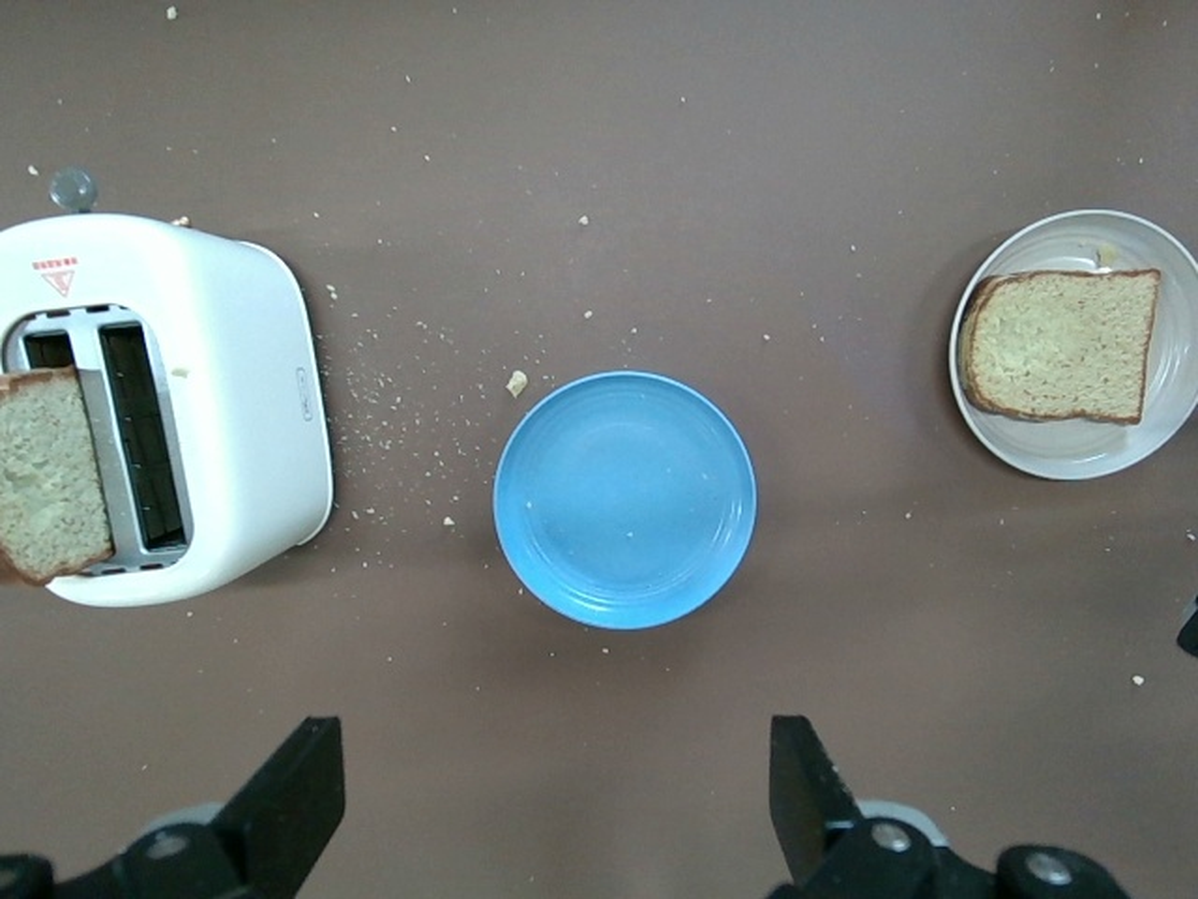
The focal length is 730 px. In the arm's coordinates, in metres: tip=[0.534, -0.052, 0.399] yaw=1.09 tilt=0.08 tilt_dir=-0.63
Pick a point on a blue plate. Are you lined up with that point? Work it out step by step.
Blue plate: at (626, 491)
Spot straight below the gripper: (598, 452)
Error right in the image ≈ 0.021 m
Error up in the image ≈ -0.032 m
Image right, in the arm's axes = (cos(yaw), sin(yaw)) = (cos(1.09), sin(1.09)) = (0.462, 0.887)
Image up, in the arm's axes = (-sin(yaw), cos(yaw)) = (-0.887, 0.462)
Move = error right × image right + error up × image up = 0.021 × (0.462, 0.887) + (-0.032) × (-0.887, 0.462) = (0.038, 0.004) m
Target = tip + move = (0.534, -0.052) + (0.038, 0.004) = (0.572, -0.048) m
Length of the move = √(0.038² + 0.004²) = 0.038 m
Lined up (within 0.02 m)? 0.038 ≥ 0.02, so no
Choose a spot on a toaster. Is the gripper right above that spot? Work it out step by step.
Toaster: at (180, 323)
Spot straight below the gripper: (598, 452)
Error right in the image ≈ -0.222 m
Error up in the image ≈ 0.100 m
Image right, in the arm's axes = (cos(yaw), sin(yaw)) = (cos(1.09), sin(1.09)) = (0.462, 0.887)
Image up, in the arm's axes = (-sin(yaw), cos(yaw)) = (-0.887, 0.462)
Move = error right × image right + error up × image up = -0.222 × (0.462, 0.887) + 0.100 × (-0.887, 0.462) = (-0.191, -0.151) m
Target = tip + move = (0.534, -0.052) + (-0.191, -0.151) = (0.343, -0.203) m
Length of the move = √((-0.191)² + (-0.151)²) = 0.243 m
Lined up (within 0.02 m)? 0.243 ≥ 0.02, so no
